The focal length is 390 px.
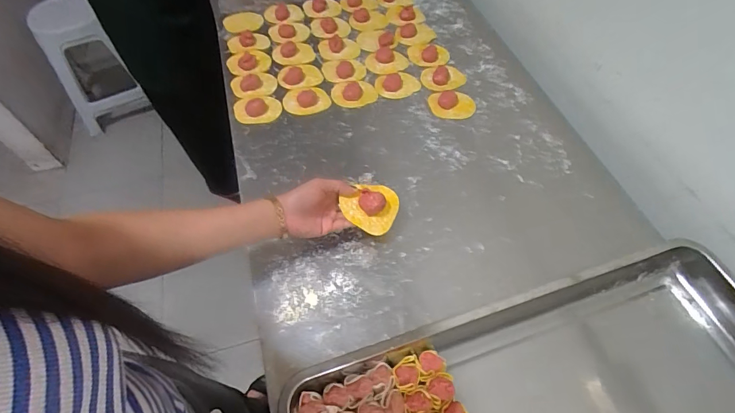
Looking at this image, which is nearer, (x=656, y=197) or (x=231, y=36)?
(x=656, y=197)

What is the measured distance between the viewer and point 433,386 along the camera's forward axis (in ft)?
1.464

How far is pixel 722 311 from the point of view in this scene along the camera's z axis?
0.523 m

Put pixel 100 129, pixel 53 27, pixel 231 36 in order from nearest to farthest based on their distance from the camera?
pixel 231 36 → pixel 53 27 → pixel 100 129

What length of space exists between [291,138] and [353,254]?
0.259 meters

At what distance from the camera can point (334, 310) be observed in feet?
1.747

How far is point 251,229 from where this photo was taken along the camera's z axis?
47.7 cm

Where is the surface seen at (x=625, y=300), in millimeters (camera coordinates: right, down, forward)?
(351, 128, 533)

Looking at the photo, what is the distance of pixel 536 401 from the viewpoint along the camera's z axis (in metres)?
0.490

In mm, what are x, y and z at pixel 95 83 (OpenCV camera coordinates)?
(-1348, -609, 1941)

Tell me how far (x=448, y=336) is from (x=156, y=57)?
3.936ft

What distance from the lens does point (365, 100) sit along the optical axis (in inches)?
29.84

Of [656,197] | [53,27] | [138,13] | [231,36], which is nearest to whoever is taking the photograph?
[656,197]

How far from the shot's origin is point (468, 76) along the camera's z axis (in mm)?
783

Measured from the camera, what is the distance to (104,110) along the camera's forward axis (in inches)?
68.42

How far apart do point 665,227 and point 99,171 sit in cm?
215.3

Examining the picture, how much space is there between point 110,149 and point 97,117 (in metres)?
0.153

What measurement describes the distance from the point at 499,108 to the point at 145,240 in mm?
621

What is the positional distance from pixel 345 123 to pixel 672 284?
564 mm

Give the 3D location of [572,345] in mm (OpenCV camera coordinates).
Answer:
(271, 183, 519)

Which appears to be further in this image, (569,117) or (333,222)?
(569,117)

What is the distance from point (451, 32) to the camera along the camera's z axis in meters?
0.852

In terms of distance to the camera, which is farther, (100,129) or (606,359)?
(100,129)
